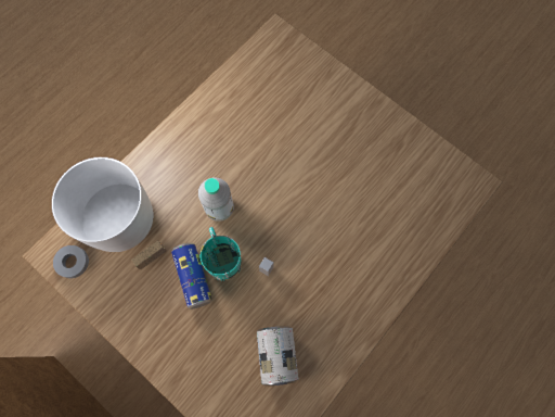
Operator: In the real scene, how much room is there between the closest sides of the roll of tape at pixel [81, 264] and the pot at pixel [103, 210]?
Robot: About 2.0 centimetres
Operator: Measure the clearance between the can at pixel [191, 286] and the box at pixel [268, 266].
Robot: About 11.5 centimetres
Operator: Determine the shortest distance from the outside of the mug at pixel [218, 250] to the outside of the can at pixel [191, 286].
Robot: About 0.9 centimetres
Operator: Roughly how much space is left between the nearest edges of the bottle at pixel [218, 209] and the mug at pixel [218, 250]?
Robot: About 3.1 centimetres
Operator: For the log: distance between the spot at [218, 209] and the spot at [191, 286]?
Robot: About 16.9 centimetres
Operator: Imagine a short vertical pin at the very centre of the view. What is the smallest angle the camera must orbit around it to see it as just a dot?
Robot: About 17 degrees
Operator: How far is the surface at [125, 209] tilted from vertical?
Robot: About 90 degrees
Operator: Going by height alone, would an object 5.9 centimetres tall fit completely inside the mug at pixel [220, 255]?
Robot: Yes
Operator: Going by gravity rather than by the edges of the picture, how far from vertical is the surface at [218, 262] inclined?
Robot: About 90 degrees
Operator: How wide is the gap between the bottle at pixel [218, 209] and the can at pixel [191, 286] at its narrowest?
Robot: About 7.1 centimetres
